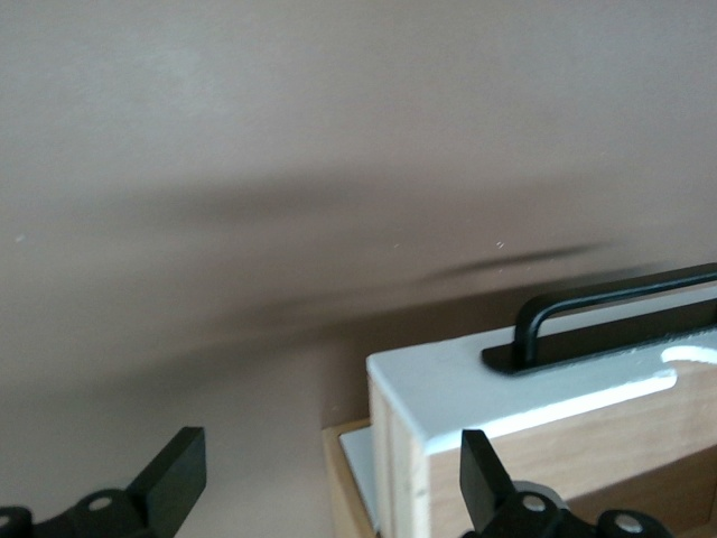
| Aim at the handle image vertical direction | up |
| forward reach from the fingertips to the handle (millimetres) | 75 |
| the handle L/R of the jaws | right |
